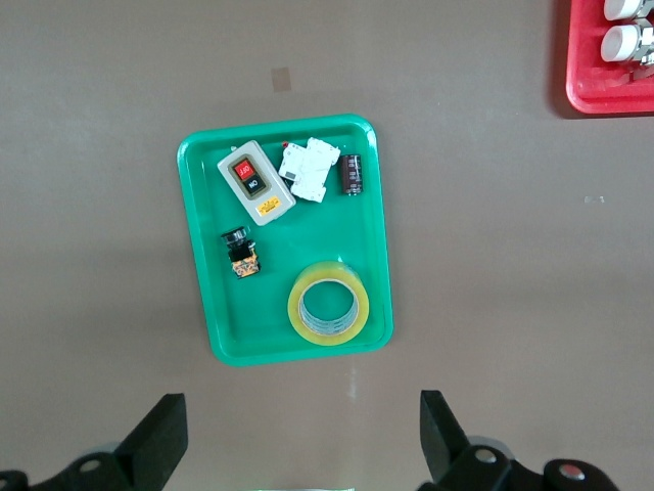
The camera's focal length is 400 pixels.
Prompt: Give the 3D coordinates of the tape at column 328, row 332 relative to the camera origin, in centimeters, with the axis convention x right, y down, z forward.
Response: (-0.3, 11.5, 55.2)

